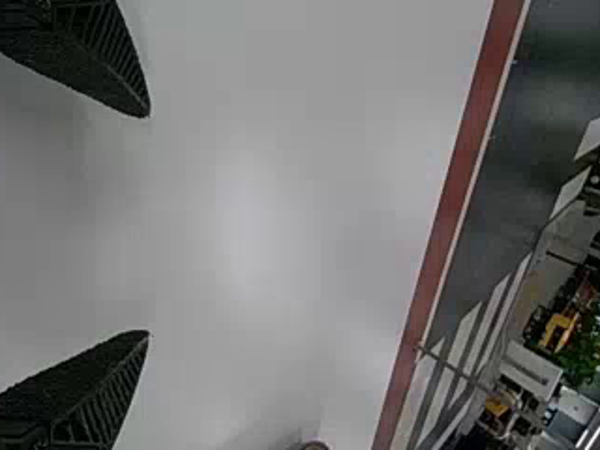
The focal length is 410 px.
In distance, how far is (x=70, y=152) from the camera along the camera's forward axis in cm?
18.1

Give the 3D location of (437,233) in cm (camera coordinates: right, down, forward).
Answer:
(97.4, 6.0, 283.4)

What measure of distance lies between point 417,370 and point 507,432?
547.0 cm

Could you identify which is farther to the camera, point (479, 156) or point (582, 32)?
point (582, 32)

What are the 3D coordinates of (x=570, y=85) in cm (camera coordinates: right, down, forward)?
(263.0, -135.7, 381.3)

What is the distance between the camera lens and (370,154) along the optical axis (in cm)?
35.0

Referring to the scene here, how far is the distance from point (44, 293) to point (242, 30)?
16.6 centimetres

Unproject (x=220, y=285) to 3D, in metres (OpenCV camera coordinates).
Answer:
(-0.055, 0.042, 0.283)

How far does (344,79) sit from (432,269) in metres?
2.943

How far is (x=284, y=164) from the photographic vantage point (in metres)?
0.280

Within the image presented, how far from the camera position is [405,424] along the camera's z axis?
13.966ft

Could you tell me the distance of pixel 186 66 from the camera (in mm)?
203

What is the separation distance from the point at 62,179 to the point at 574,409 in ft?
40.045

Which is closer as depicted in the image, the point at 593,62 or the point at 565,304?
the point at 593,62

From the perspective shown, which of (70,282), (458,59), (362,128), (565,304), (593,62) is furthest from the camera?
(565,304)

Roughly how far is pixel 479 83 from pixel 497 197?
1.478 metres

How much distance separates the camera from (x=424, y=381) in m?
4.129

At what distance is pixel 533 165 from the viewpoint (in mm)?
3955

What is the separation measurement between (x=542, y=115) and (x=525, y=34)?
120.4 centimetres

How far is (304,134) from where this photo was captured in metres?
0.282

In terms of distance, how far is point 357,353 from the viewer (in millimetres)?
504

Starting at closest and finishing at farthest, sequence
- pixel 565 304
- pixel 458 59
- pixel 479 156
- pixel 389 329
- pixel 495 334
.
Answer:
pixel 458 59
pixel 389 329
pixel 479 156
pixel 495 334
pixel 565 304

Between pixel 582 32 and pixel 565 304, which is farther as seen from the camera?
pixel 565 304
